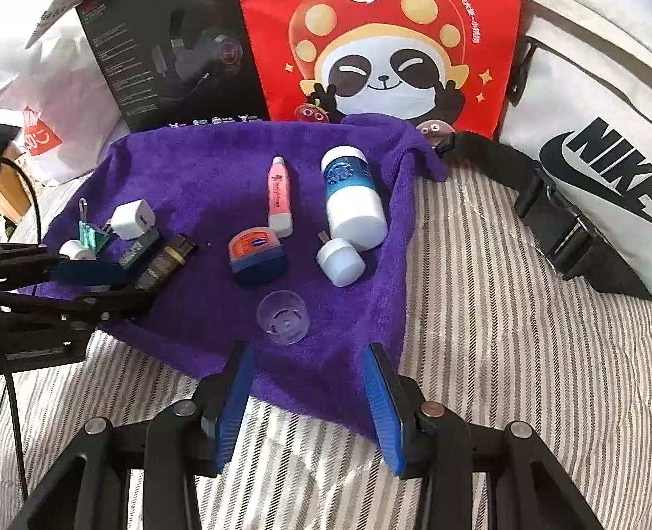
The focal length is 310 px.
Tell me the distance from the camera to the orange-lidded tin near column 257, row 257. (Unit: centimetres) Round it. Answer: 19
Not the pixel distance, the real one: how far is the red panda bag near column 382, row 33 from the orange-lidded tin near column 257, row 257, in centimetres? Round it. Answer: 20
Quick sanity check: the small white cap near column 340, row 260 more than 10 centimeters out from the camera? Answer: yes
Work out how far the small white cap near column 340, row 260 is from the surface at column 246, row 320. (Unit: centimetres) Round it. Answer: 7
does the black headset box near column 173, row 44 exceed 10 centimeters in distance from the camera Answer: yes
